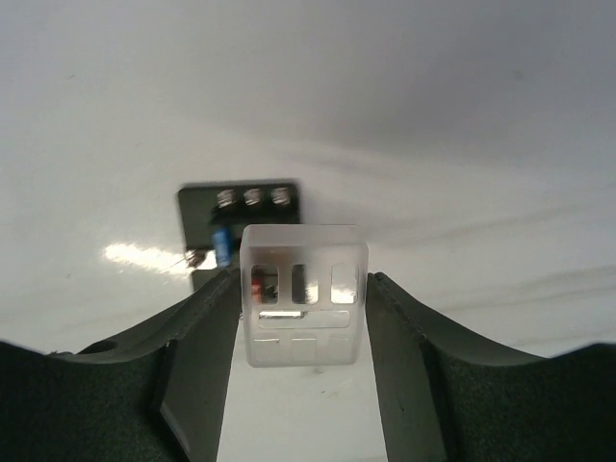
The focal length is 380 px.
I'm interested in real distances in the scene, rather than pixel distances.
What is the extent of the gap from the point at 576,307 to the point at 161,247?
0.837 feet

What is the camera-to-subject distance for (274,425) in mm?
276

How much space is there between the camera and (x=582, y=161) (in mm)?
197

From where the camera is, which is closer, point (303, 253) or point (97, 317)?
point (303, 253)

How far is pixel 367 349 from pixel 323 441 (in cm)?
8.8

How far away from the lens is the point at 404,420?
0.091 m

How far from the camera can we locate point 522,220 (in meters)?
0.210

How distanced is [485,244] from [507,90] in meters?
0.083

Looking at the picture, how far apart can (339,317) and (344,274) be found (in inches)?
0.69

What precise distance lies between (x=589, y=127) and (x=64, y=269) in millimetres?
315

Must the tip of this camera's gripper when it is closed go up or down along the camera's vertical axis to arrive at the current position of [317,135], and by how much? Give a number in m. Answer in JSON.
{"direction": "up", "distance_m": 0.070}

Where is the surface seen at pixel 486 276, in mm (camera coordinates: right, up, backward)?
(104, -26, -224)

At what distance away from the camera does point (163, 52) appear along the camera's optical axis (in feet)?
0.630

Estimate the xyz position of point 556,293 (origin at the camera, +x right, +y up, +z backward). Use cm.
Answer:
(14.7, -3.6, -22.4)

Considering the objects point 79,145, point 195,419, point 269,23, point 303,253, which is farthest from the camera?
point 79,145

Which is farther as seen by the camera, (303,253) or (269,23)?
(269,23)

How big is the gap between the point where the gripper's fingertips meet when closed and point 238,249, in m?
0.066

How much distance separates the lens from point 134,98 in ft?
0.659

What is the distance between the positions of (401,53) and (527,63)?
62 mm

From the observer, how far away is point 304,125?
7.88 inches

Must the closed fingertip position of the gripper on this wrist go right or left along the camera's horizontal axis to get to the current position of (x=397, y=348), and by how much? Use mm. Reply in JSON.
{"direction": "right", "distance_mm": 28}

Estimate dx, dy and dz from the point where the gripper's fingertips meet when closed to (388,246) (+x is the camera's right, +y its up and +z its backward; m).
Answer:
(0.051, 0.010, -0.072)

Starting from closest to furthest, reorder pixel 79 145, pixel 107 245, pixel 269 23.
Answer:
pixel 269 23, pixel 79 145, pixel 107 245

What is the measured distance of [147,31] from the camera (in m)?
0.189

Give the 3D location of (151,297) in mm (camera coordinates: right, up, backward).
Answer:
(-103, -42, -244)

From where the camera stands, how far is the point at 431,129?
7.73 inches
